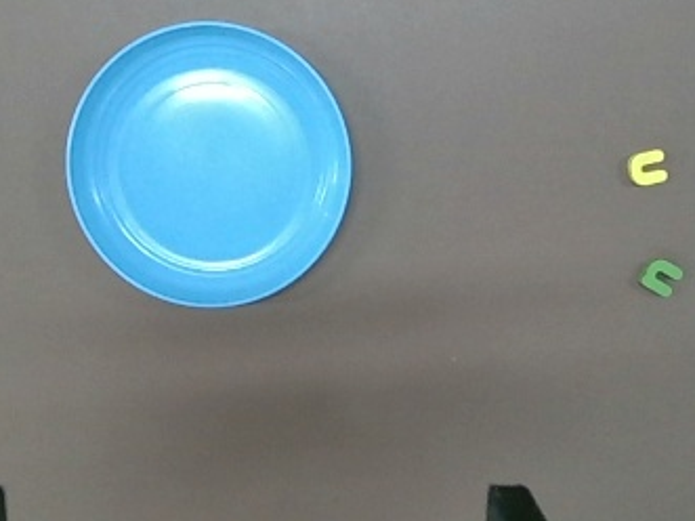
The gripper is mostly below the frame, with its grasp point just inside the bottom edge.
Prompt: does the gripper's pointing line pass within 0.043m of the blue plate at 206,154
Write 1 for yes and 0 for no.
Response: 0

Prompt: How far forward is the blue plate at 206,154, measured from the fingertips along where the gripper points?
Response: approx. 0.420m

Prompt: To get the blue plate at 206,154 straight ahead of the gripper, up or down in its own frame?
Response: up

